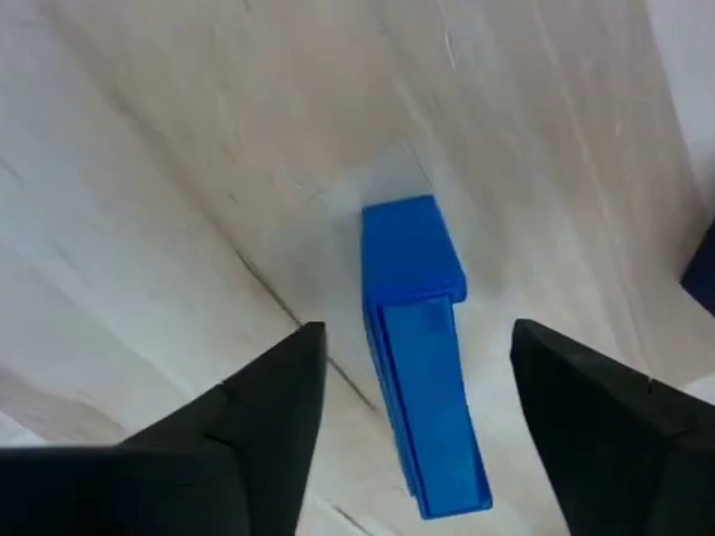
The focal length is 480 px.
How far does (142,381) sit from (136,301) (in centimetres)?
3.0

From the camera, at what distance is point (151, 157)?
107 mm

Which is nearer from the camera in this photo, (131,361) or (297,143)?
(297,143)

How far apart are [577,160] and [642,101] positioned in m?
0.017

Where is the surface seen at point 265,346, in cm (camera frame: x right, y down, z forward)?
(-2.5, 2.2, 13.6)

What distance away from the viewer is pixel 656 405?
64mm

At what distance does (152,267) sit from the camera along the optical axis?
12.3cm

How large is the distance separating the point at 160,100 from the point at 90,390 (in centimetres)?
9.2

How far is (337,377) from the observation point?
14.2cm

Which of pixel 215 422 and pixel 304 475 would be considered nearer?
pixel 215 422

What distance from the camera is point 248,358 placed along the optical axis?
0.456 ft

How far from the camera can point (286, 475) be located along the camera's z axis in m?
0.078

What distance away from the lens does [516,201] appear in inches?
4.39

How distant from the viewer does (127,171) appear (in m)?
0.109

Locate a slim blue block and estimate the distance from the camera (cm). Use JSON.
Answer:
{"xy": [419, 358], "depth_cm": 8.3}

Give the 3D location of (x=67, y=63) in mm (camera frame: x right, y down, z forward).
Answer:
(-57, -40, 97)

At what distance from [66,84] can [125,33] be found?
0.017 meters

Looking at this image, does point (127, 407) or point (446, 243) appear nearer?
point (446, 243)
